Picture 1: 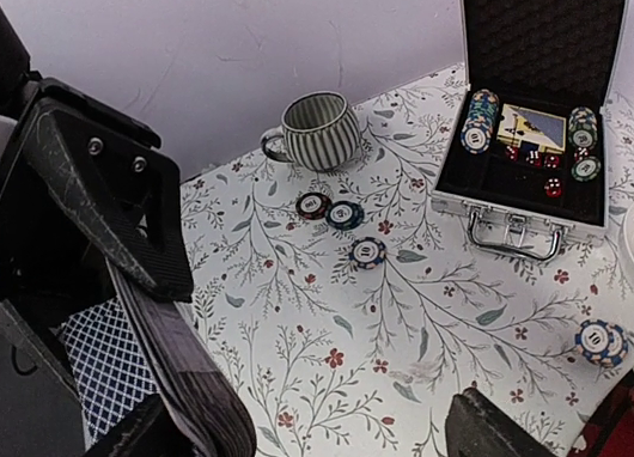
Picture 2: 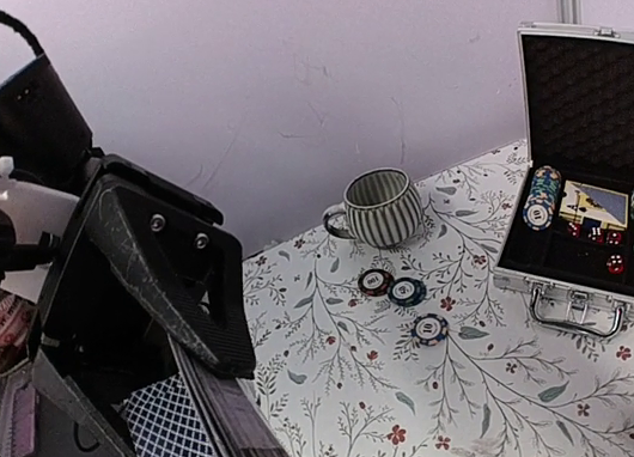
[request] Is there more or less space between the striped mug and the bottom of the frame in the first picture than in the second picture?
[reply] More.
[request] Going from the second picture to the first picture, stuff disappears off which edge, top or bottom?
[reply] Top.
